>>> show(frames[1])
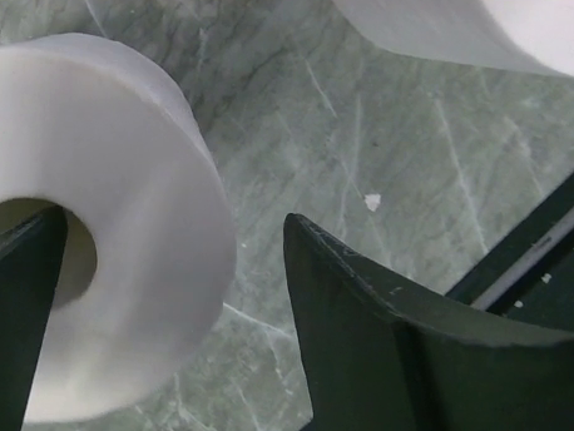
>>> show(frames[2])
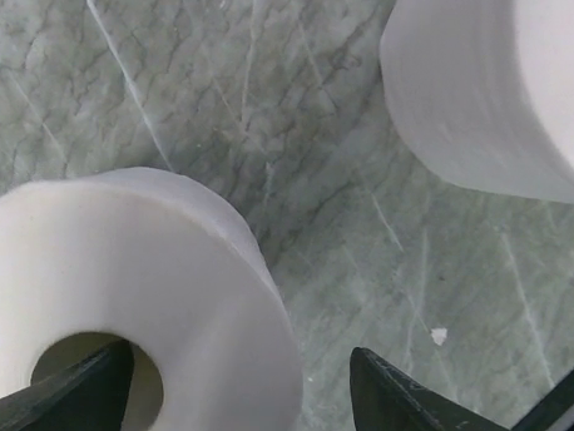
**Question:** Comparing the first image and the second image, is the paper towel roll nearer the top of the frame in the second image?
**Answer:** No.

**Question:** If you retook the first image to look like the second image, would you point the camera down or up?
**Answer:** Up.

